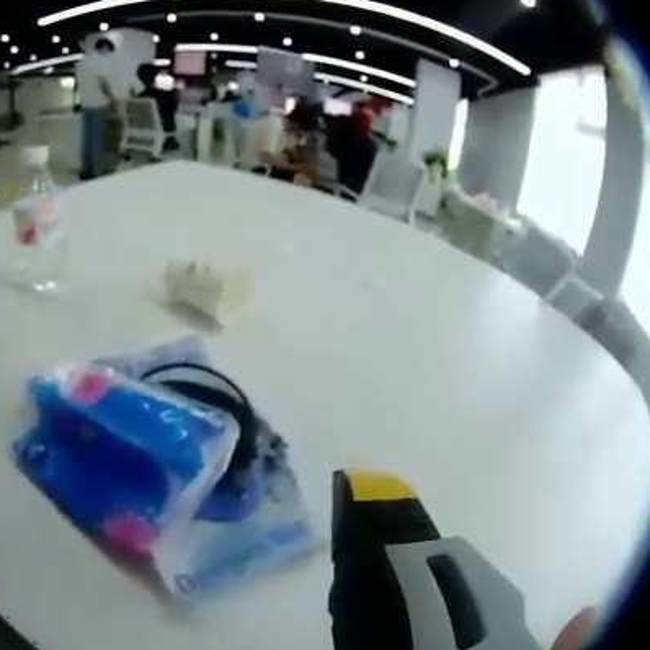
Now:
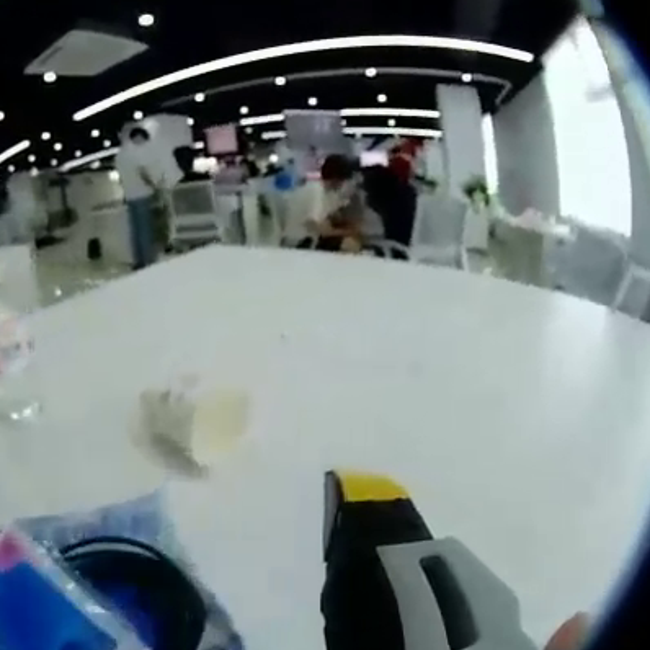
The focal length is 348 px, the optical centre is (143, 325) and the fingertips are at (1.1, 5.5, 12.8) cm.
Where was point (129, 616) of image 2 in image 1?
[221, 413]
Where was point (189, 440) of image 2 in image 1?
[215, 303]
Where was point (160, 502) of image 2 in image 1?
[200, 343]
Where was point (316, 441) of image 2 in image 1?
[298, 323]
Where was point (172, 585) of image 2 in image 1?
[232, 397]
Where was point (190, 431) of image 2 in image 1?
[218, 296]
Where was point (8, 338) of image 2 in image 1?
[47, 214]
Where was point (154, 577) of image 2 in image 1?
[221, 391]
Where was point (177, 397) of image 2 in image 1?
[203, 269]
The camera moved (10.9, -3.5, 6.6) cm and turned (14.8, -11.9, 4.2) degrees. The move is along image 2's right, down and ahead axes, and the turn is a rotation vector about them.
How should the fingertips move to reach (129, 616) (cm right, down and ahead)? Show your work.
Match in image 1: (221, 413)
Lens distortion: large, but it has little effect on this depth
With the camera's turn undone = (221, 413) rotated by (-14.8, 11.9, -4.2) degrees = (328, 520)
Shift in x = 328 - 129 = 199 px
Pixels from centre = 328 - 143 = 185 px
Depth = (focal length * move right - pixels from centre * move ahead) / shift = (348 * 10.9 - 185 * 6.6) / 199 = (3793.2 - 1221) / 199 = 2572.2 / 199 = 12.9 cm
Right of the camera ≈ -0.7 cm
Down from the camera ≈ 14.7 cm
Offset = (right, down, depth) - fingertips = (-0.7, 14.7, 12.9) - (1.1, 5.5, 12.8) = (-1.8, 9.2, 0.1) cm
Is that point where the fingertips would close? no
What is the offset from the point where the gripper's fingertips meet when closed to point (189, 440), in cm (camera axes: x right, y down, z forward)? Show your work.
Match in image 1: (215, 303)
Lens distortion: small
With the camera's turn undone = (215, 303) rotated by (-14.8, 11.9, -4.2) degrees = (299, 387)
Shift in x = 299 - 189 = 110 px
Pixels from centre = 299 - 143 = 156 px
Depth = (focal length * move right - pixels from centre * move ahead) / shift = (348 * 10.9 - 156 * 6.6) / 110 = (3793.2 - 1029.6) / 110 = 2763.6 / 110 = 25.1 cm
Right of the camera ≈ 3.4 cm
Down from the camera ≈ 8.7 cm
Offset = (right, down, depth) - fingertips = (3.4, 8.7, 25.1) - (1.1, 5.5, 12.8) = (2.3, 3.2, 12.3) cm
Is that point where the fingertips would close? no
